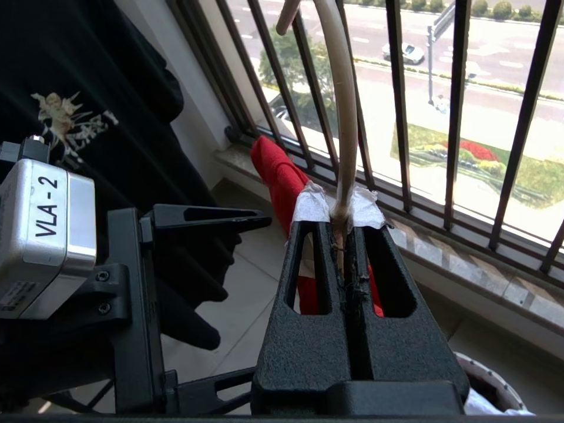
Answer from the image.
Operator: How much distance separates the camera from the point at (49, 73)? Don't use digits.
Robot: sixty centimetres
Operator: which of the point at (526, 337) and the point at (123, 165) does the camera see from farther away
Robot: the point at (526, 337)
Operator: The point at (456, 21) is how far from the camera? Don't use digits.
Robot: sixty centimetres
